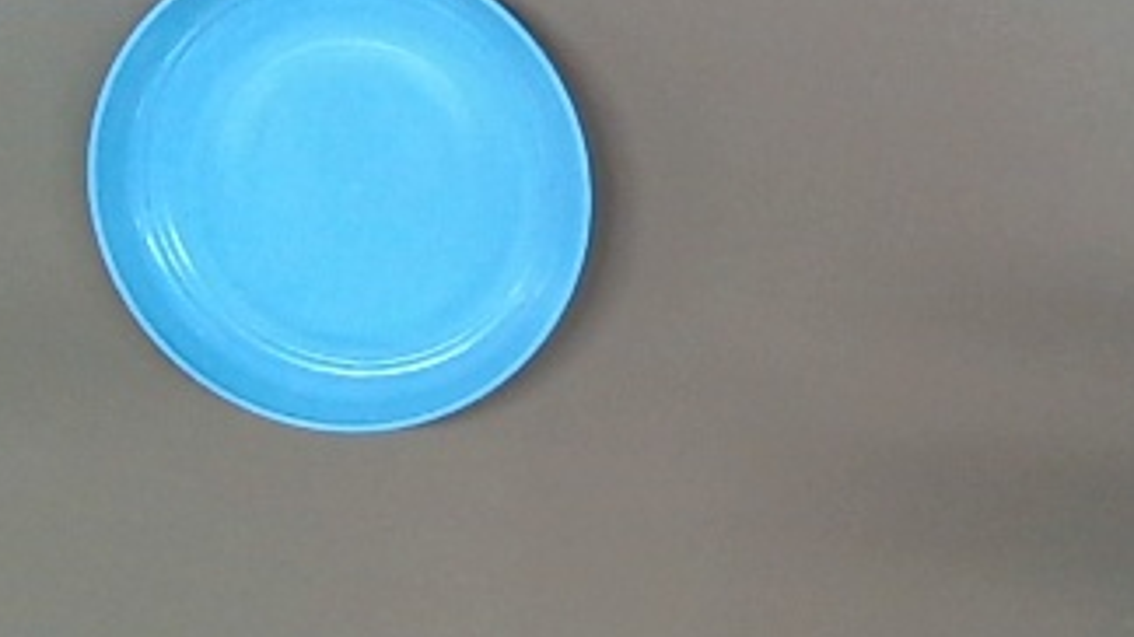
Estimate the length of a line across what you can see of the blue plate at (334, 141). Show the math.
Actual size ≈ 19.8 cm
Opposite edges: (89, 185), (589, 185)
Size in the image = 589 − 89 = 500 px
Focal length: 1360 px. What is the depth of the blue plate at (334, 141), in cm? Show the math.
Distance = focal length × actual size / size in the image = 1360 × 19.8 / 500 = 53.9 cm
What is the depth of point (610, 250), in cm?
56.5
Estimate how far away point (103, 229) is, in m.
0.536
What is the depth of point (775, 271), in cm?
56.8
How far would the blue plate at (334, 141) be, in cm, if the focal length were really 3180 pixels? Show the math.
Distance = focal length × actual size / size in the image = 3180 × 19.8 / 500 = 125.9 cm
